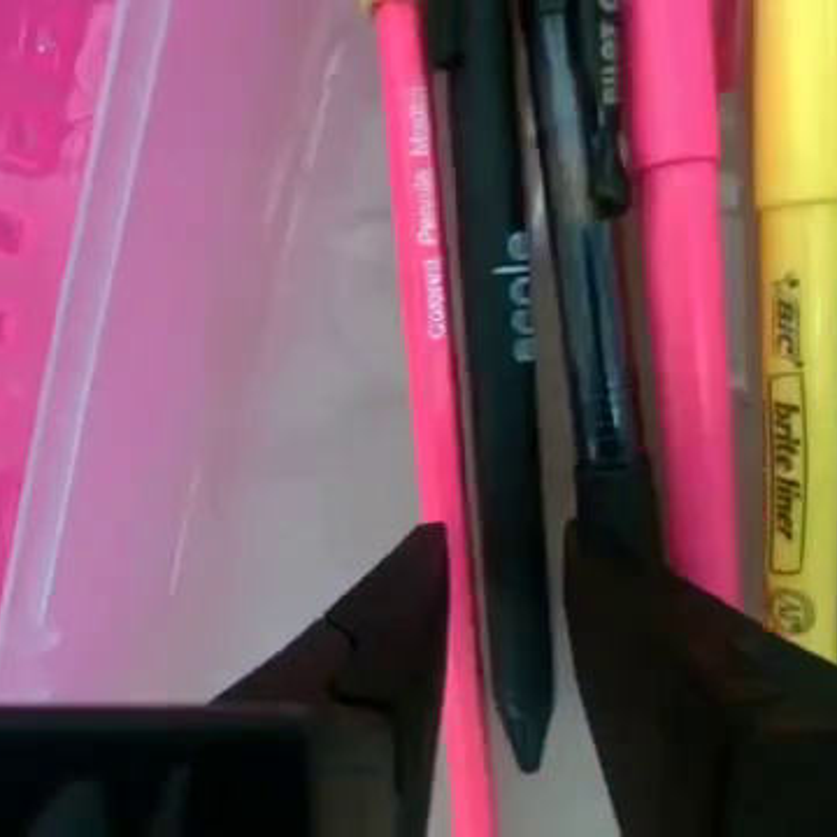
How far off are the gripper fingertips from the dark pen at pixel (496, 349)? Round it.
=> 3cm.
